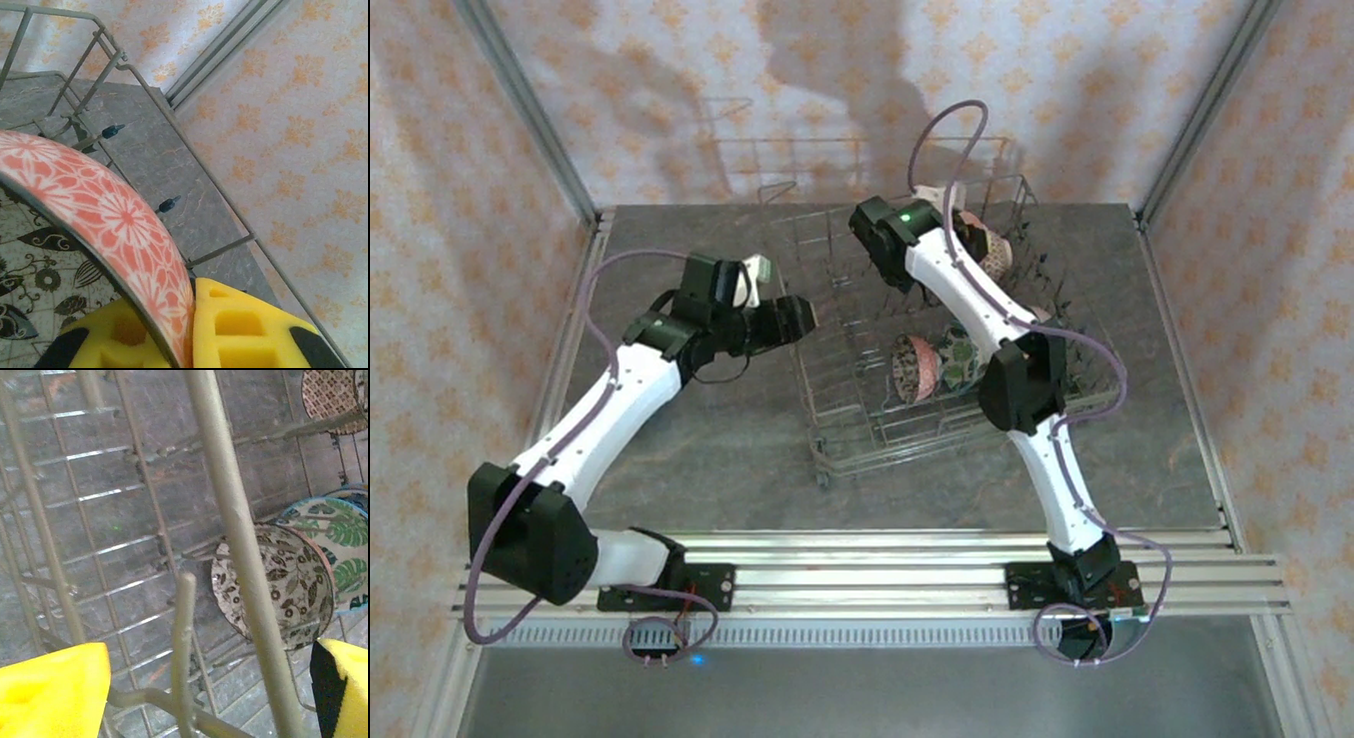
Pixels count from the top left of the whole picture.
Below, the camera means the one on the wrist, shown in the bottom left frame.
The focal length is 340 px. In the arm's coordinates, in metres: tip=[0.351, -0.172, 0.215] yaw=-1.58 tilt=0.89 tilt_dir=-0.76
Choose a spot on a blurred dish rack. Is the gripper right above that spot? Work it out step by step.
Blurred dish rack: pixel (229, 513)
Where the gripper would land: (35, 613)
Gap right in the image ≈ -0.027 m (measured in the arm's xy plane; from this camera angle, the point appears right of the landing spot)
Gap up in the image ≈ 0.031 m
Image right, in the arm's axes = (cos(yaw), sin(yaw)) = (cos(-1.58), sin(-1.58)) = (-0.009, -1.000)
Image up, in the arm's axes = (-sin(yaw), cos(yaw)) = (1.000, -0.009)
Move = gap right × image right + gap up × image up = -0.027 × (-0.009, -1.000) + 0.031 × (1.000, -0.009) = (0.031, 0.027) m
Goal = tip + move = (0.351, -0.172) + (0.031, 0.027) = (0.382, -0.145) m
Length of the move = √(0.031² + 0.027²) = 0.041 m
Lined up (within 0.02 m)? 0.041 ≥ 0.02, so no
